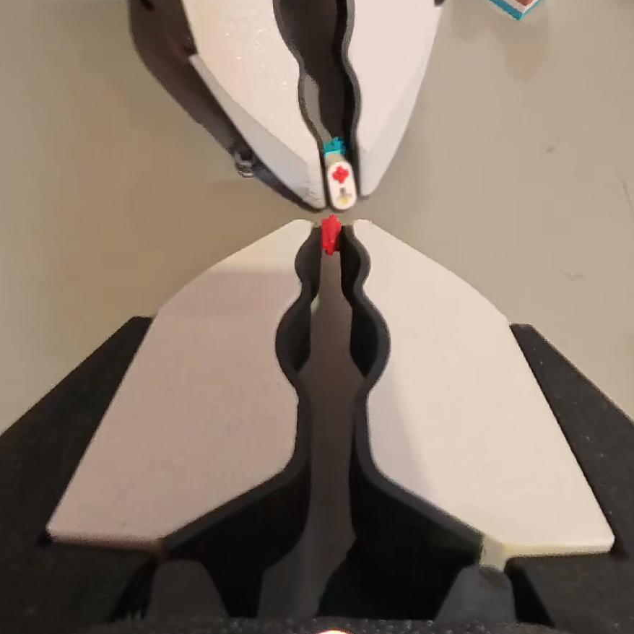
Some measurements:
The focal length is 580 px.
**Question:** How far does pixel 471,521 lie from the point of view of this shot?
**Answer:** ~7 centimetres.

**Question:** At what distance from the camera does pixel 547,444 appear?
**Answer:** ~8 centimetres.

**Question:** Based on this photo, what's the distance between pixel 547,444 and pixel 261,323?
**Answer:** ~5 centimetres.

